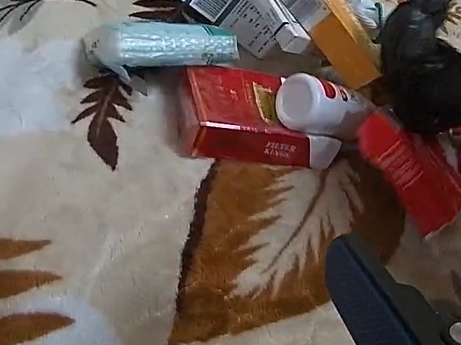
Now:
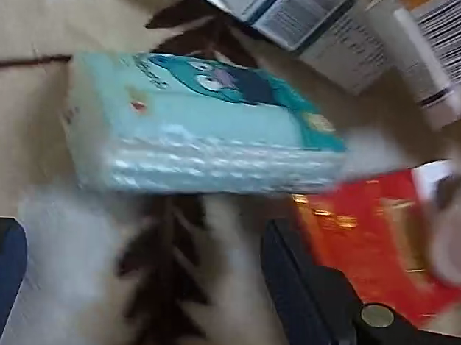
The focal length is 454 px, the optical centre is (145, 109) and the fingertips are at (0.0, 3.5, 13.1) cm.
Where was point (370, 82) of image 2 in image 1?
[267, 49]
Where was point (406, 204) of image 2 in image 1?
[269, 90]
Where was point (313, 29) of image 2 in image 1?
[224, 8]
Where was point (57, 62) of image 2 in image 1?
[81, 2]
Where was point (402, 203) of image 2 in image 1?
[266, 89]
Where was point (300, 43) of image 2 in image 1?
[217, 17]
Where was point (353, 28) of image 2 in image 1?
[248, 8]
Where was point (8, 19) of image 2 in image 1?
out of view
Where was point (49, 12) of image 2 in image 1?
out of view
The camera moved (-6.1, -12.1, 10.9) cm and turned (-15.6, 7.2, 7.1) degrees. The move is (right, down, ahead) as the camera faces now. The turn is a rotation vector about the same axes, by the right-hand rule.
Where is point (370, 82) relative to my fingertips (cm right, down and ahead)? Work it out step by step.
Match in image 1: (267, 49)
Lens distortion: significant, but it mostly cancels in the depth
With the camera's turn undone = (267, 49) rotated by (15.6, -7.2, -7.1) degrees = (198, -94)
Parallax in y = -94 − 82 = -176 px
Pixels from centre = -94 − 109 = -203 px
Depth = (focal length × move down − pixels from centre × move ahead) / parallax = (454 × (-12.1) − (-203) × 10.9) / (-176) = (-5493.4 − (-2212.7)) / (-176) = -3280.7 / (-176) = 18.6 cm
Right of the camera ≈ 10.1 cm
Down from the camera ≈ -1.2 cm
From the fingertips = (right, down, depth) − fingertips = (10.1, -1.2, 18.6) − (0.0, 3.5, 13.1) = (10.1, -4.7, 5.5) cm
Would the fingertips close on that exact spot? no
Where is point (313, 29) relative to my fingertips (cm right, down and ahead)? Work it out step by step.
Match in image 1: (224, 8)
Lens distortion: significant, but it mostly cancels in the depth
With the camera's turn undone = (224, 8) rotated by (15.6, -7.2, -7.1) degrees = (149, -138)
Parallax in y = -138 − 29 = -167 px
Pixels from centre = -138 − 109 = -247 px
Depth = (focal length × move down − pixels from centre × move ahead) / parallax = (454 × (-12.1) − (-247) × 10.9) / (-167) = (-5493.4 − (-2692.3)) / (-167) = -2801.1 / (-167) = 16.8 cm
Right of the camera ≈ 6.6 cm
Down from the camera ≈ -3.1 cm
From the fingertips = (right, down, depth) − fingertips = (6.6, -3.1, 16.8) − (0.0, 3.5, 13.1) = (6.6, -6.6, 3.7) cm
Would the fingertips close on that exact spot? no
